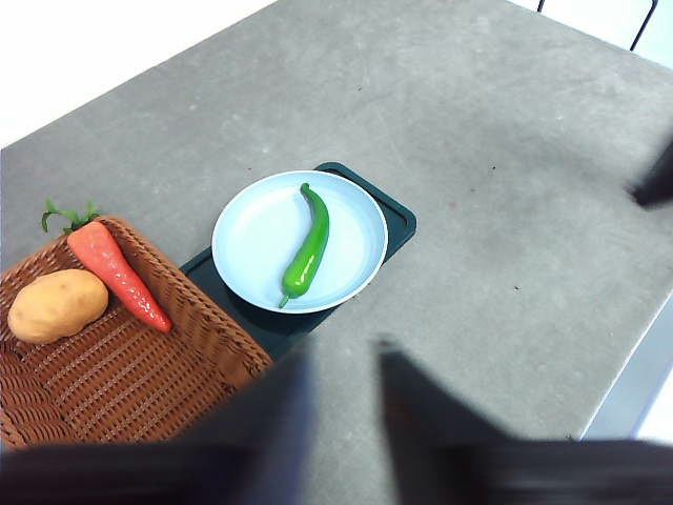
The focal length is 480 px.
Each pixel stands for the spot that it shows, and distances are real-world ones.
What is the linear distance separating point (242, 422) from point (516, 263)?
516 mm

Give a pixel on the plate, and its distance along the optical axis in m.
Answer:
(252,238), 0.572 m

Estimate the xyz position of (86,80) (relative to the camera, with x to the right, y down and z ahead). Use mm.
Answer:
(-378, -254, 704)

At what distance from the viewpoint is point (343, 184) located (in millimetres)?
600

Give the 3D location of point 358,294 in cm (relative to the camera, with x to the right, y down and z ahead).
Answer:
(1.5, 4.5, 53.1)

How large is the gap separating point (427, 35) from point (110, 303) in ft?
2.130

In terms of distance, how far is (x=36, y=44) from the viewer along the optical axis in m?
0.624

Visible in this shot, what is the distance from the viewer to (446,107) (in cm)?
70.7

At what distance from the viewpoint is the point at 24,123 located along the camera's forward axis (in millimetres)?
671

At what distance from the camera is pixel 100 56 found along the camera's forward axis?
698mm

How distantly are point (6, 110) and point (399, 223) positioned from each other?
0.547 meters

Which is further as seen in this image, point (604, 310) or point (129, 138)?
point (129, 138)

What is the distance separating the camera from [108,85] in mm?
734

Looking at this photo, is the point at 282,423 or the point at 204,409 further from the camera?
the point at 204,409

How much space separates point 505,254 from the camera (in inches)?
22.06

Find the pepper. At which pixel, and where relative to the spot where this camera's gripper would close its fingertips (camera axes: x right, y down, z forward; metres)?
[309,244], offset (-0.039, -0.037, 0.406)

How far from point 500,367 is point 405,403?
1.375 feet

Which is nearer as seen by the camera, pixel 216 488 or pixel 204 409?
pixel 216 488

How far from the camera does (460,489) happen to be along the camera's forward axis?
0.228 ft
